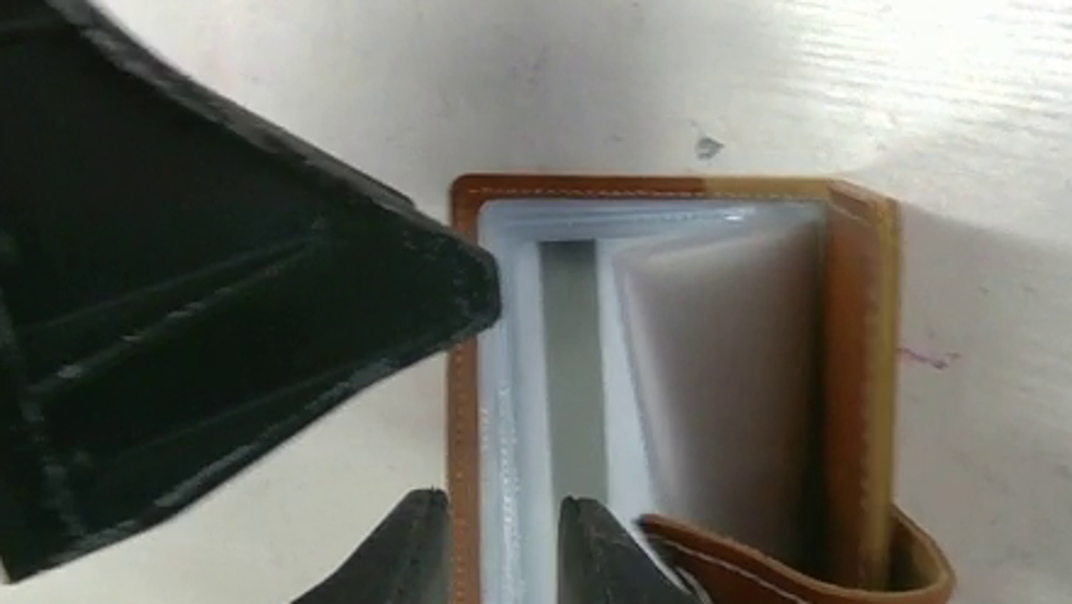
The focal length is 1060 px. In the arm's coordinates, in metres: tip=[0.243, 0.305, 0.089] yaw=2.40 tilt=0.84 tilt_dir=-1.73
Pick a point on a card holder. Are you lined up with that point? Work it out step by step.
Card holder: at (676, 381)
Going straight down, the gripper lands at: (658, 435)
Gap right in the image ≈ 0.003 m
Gap up in the image ≈ 0.010 m
Image right, in the arm's axes = (cos(yaw), sin(yaw)) = (cos(2.40), sin(2.40)) = (-0.737, 0.675)
Image up, in the arm's axes = (-sin(yaw), cos(yaw)) = (-0.675, -0.737)
Move = gap right * image right + gap up * image up = 0.003 * (-0.737, 0.675) + 0.010 * (-0.675, -0.737) = (-0.009, -0.005) m
Goal = tip + move = (0.243, 0.305) + (-0.009, -0.005) = (0.234, 0.300) m
Length of the move = sqrt((-0.009)^2 + (-0.005)^2) = 0.010 m
Lined up (within 0.02 m)? 0.010 < 0.02, so yes
